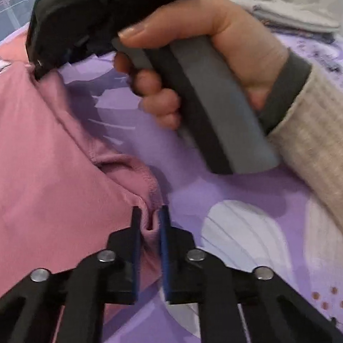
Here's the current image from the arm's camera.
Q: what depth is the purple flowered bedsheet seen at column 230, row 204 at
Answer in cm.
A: about 12.7cm
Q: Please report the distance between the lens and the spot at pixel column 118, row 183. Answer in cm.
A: about 12.3cm
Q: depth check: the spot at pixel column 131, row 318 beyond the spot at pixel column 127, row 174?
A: nope
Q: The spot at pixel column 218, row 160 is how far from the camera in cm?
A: about 12.1cm
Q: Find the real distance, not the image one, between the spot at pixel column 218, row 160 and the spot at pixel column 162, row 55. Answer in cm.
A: about 6.6cm
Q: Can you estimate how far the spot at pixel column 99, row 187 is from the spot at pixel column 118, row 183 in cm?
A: about 1.1cm
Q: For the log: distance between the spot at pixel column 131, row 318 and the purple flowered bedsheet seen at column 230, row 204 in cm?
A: about 8.5cm
